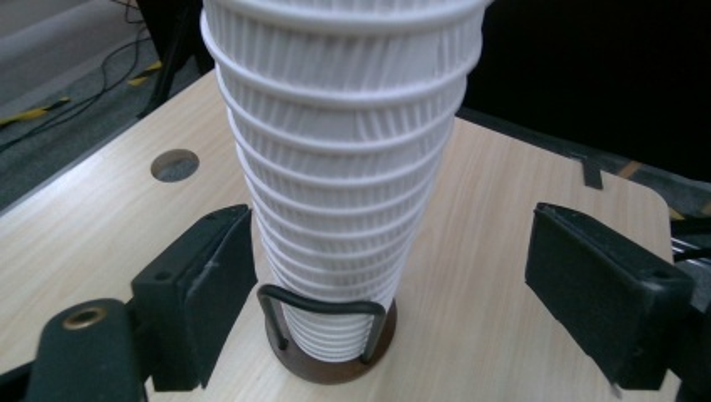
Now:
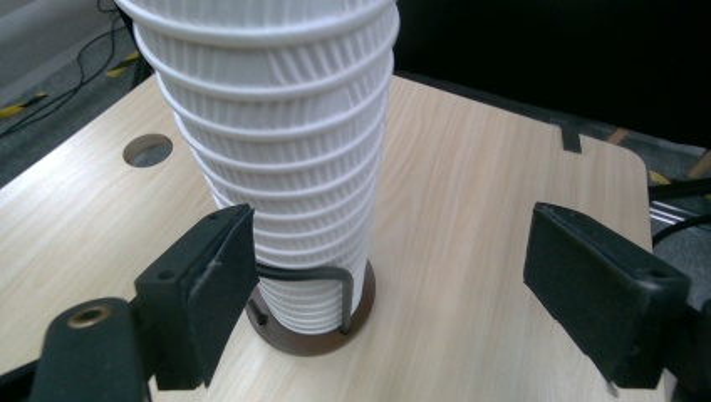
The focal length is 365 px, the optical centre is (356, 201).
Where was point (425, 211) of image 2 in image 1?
[446, 241]
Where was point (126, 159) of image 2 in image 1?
[153, 173]
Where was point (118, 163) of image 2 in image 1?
[145, 176]
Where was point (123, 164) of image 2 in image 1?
[150, 178]
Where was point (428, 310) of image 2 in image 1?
[448, 343]
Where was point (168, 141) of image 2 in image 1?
[194, 157]
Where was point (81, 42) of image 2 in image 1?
[106, 51]
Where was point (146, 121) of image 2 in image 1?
[175, 136]
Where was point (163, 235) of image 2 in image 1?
hidden
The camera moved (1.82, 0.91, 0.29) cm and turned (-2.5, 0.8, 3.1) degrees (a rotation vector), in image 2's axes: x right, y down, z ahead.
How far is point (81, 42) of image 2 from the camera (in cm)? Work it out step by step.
Match in image 1: (106, 51)
Lens distortion: small
Without the rotation = (106, 51) rotated by (2.5, -0.8, -3.1) degrees = (85, 45)
Disparity in x = 85 - 81 = 4 px, too small to triangulate
Depth by eye ≈ 161.2 cm
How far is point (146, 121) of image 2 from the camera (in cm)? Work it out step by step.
Match in image 1: (175, 136)
Lens distortion: small
Without the rotation = (175, 136) rotated by (2.5, -0.8, -3.1) degrees = (163, 129)
Disparity in x = 163 - 146 = 17 px
Pixels from centre = 163 - 356 = -193 px
Depth = (focal length × move right - pixels from centre × move ahead) / disparity = (365 × 1.82 - (-193) × 0.29) / 17 = (664.3 - (-55.97)) / 17 = 720.27 / 17 = 42.4 cm
